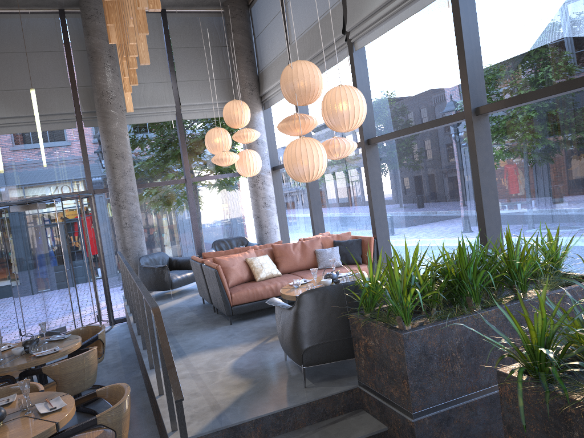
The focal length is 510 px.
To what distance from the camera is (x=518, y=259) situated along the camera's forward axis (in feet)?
12.1

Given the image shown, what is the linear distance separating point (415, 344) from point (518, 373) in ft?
3.30

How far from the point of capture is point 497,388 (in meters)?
3.34

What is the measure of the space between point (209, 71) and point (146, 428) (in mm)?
7342

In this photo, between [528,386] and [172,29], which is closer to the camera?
[528,386]

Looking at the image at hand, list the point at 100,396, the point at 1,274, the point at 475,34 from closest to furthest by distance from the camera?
the point at 100,396 < the point at 475,34 < the point at 1,274

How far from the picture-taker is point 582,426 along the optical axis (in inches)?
76.8

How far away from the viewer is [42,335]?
29.6 feet

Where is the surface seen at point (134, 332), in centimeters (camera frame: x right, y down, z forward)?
(-200, 145, 642)

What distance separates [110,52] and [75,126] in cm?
151

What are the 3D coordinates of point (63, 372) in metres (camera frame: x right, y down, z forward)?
(-2.16, 1.44, 4.77)

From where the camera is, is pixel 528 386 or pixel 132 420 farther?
pixel 132 420

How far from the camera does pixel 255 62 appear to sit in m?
10.1

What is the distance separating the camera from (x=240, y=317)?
642 cm

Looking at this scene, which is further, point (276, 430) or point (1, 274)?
point (1, 274)

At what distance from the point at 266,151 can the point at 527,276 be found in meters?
7.04

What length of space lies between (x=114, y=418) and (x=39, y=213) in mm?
6441

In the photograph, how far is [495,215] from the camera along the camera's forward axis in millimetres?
4905

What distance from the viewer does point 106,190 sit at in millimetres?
9547

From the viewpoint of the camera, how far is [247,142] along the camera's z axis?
833 cm

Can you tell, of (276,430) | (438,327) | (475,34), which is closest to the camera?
(438,327)

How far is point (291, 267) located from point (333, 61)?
300 cm

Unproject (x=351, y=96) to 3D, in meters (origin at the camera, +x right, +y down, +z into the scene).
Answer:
(0.58, -1.22, 5.00)
